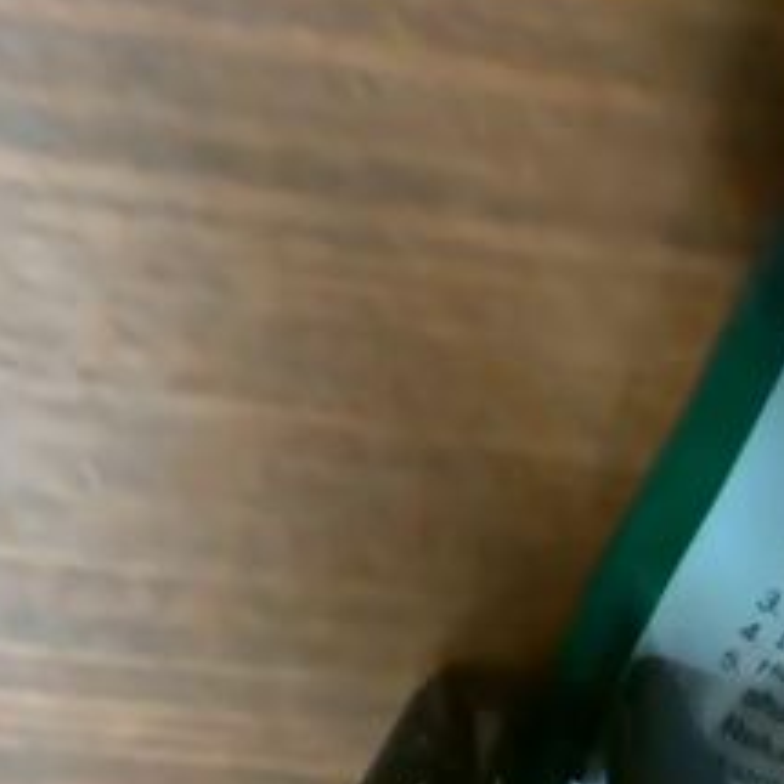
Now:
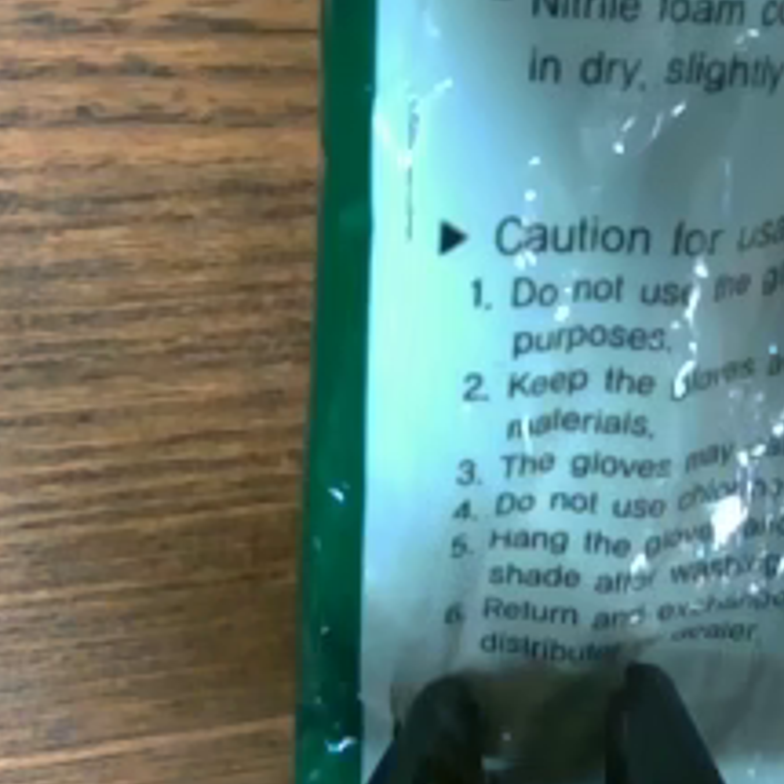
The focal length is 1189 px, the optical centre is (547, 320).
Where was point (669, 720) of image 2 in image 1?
on the gripper
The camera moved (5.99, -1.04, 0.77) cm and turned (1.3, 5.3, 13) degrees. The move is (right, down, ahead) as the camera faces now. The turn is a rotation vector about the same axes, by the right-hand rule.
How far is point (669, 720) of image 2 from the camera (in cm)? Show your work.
Same point in image 1: it moves with the camera, so can't triangulate
Estimated depth ≈ 8.6 cm
